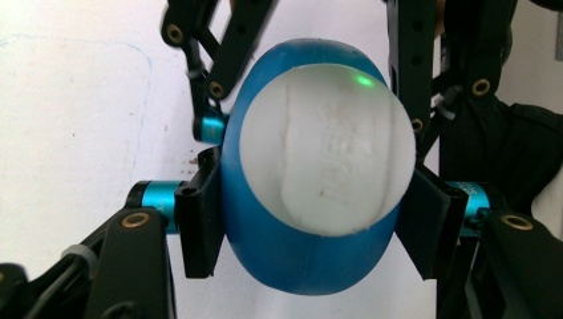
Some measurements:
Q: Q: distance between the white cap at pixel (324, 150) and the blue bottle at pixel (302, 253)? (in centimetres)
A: 3.5 cm
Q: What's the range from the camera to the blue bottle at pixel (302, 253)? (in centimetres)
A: 8.4 cm
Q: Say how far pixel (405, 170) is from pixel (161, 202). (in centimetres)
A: 6.6 cm
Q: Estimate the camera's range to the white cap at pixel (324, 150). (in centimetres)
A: 6.5 cm
